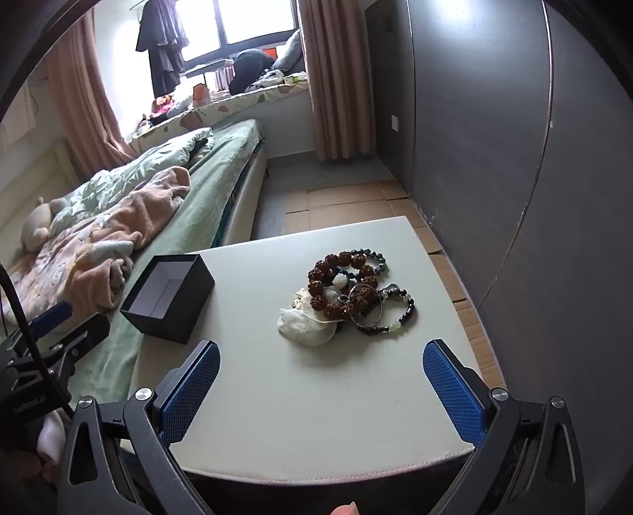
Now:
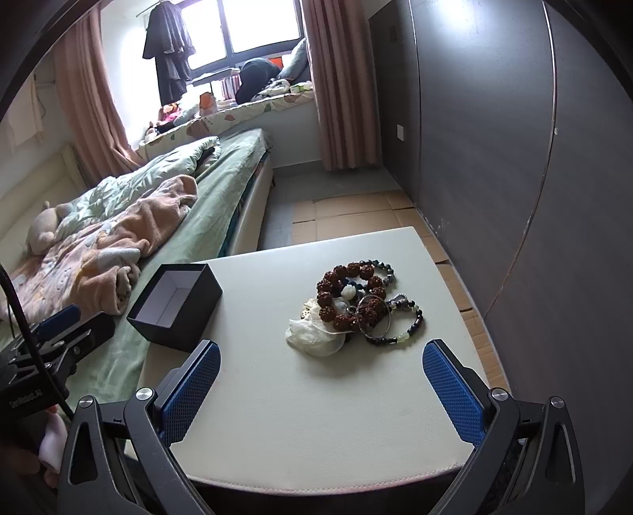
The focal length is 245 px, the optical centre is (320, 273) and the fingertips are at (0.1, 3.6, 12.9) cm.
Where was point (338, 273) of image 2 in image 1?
[329, 262]
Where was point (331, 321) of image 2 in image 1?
[322, 310]
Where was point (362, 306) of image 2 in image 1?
[354, 295]
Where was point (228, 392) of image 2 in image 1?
[223, 385]
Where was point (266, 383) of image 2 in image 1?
[259, 374]
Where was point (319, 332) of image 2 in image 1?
[310, 321]
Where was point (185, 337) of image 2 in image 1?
[178, 327]
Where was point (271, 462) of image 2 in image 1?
[266, 454]
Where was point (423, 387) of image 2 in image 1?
[417, 378]
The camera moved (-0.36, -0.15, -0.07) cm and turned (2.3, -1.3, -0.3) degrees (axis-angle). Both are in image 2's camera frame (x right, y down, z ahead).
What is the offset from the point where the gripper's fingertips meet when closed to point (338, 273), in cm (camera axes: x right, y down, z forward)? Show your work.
Match in image 1: (329, 262)
Lens distortion: small
Corrected for the turn = (329, 262) rotated by (-2.3, 1.3, 0.3) degrees = (335, 272)
Shift in x = 335 - 338 = -3 px, too small to triangulate
Depth by eye ≈ 30.9 cm
Right of the camera = (x - centre x) · depth / focal length = (338 - 320) · 30.9 / 245 = 2.3 cm
Down from the camera = (y - centre y) · depth / focal length = (273 - 273) · 30.9 / 245 = 0.0 cm
From the fingertips = (right, down, depth) - fingertips = (2.3, 0.0, 30.9) - (0.1, 3.6, 12.9) = (2.2, -3.6, 18.0) cm
Is that point where the fingertips would close? no
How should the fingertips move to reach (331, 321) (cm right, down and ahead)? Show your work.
Match in image 1: (322, 310)
Lens distortion: small
Corrected for the turn = (322, 310) rotated by (-2.3, 1.3, 0.3) degrees = (327, 320)
Shift in x = 327 - 331 = -4 px, too small to triangulate
Depth by eye ≈ 27.2 cm
Right of the camera ≈ 1.3 cm
Down from the camera ≈ 5.5 cm
From the fingertips = (right, down, depth) - fingertips = (1.3, 5.5, 27.2) - (0.1, 3.6, 12.9) = (1.2, 1.9, 14.3) cm
Is that point where the fingertips would close? no
